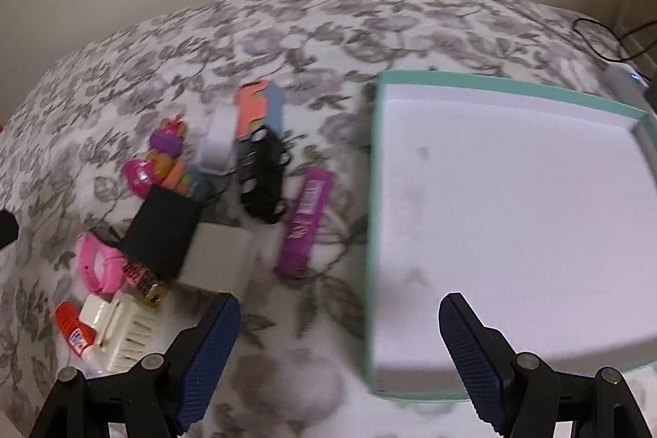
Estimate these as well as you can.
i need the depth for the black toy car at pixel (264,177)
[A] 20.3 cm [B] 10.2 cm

A

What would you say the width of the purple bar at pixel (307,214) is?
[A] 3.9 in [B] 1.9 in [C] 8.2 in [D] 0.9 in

D

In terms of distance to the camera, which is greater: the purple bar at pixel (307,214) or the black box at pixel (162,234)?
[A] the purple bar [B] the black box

A

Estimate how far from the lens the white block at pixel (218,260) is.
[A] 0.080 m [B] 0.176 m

B

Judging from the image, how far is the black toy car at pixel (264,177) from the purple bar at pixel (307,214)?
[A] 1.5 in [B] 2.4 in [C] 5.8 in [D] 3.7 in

A

